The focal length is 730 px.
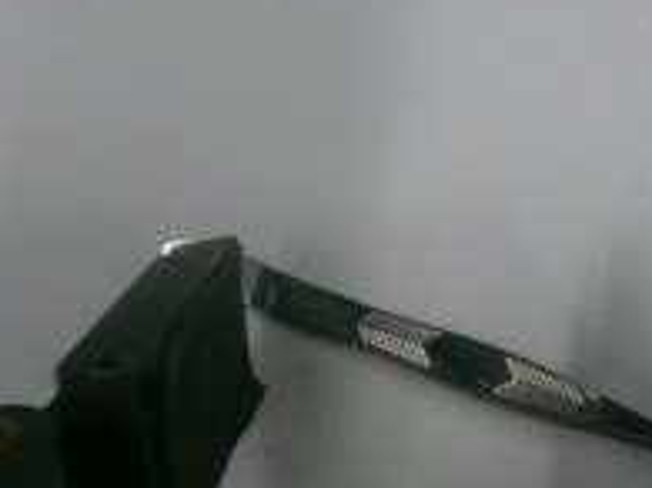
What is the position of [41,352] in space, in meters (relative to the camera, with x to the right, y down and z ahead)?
(-0.041, 0.016, 0.110)

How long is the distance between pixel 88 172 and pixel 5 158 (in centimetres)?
1.3

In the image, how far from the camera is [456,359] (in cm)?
10.4

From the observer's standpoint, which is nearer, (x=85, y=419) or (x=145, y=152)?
(x=85, y=419)

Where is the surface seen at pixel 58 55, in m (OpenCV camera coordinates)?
(-0.042, -0.030, 0.125)

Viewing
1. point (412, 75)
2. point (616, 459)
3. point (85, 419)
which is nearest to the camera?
point (85, 419)

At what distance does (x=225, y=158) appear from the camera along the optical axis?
0.118 metres

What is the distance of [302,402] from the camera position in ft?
0.347

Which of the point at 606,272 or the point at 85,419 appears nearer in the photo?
the point at 85,419

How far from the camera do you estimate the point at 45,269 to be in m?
0.114

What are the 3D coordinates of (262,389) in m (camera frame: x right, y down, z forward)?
(-0.009, 0.021, 0.107)

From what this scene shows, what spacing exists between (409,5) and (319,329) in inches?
2.26

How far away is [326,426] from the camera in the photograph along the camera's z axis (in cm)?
10.4

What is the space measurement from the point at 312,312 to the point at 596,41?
6.6 cm

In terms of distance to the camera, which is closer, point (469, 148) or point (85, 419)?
point (85, 419)

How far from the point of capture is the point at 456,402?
104 mm

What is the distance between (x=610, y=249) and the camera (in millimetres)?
110

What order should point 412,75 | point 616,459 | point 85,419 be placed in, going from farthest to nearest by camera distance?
point 412,75, point 616,459, point 85,419

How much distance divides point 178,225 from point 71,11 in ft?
0.137

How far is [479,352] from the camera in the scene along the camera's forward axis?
10.4 cm

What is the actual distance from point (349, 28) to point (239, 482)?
75 millimetres

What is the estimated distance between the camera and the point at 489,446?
0.102m

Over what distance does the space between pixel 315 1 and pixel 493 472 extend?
0.081m
